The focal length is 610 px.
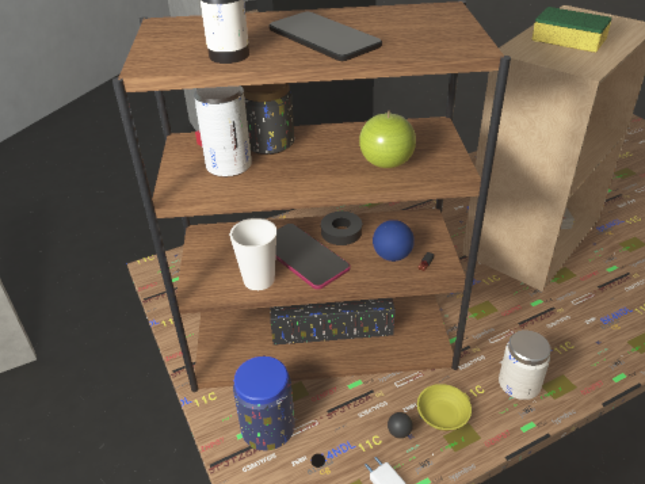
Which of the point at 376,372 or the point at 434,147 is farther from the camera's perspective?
the point at 376,372

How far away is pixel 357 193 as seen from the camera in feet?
2.737

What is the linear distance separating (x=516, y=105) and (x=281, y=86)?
0.434 metres

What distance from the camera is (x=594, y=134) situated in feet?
4.070

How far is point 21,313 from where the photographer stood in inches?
95.53

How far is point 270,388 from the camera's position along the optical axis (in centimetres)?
90.4

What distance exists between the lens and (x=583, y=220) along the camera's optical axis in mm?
1383

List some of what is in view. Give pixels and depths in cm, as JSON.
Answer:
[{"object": "bowl", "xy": [443, 407], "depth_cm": 102.1}, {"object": "jar", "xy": [525, 365], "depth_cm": 97.9}, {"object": "plug", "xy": [386, 480], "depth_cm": 91.4}, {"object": "ball", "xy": [400, 425], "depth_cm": 96.1}]

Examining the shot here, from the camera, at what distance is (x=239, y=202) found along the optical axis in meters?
0.825

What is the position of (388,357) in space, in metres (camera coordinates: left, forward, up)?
(-0.116, 1.088, -0.202)

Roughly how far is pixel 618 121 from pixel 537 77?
35.1 centimetres

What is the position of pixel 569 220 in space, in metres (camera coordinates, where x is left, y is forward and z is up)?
(-0.543, 1.344, 0.048)

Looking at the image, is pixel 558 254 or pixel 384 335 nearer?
pixel 384 335

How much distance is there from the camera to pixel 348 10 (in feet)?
2.812

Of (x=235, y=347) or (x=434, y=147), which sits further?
(x=235, y=347)

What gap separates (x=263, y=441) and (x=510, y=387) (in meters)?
0.411

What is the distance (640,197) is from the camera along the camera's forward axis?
1.455 m

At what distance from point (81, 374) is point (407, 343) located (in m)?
1.499
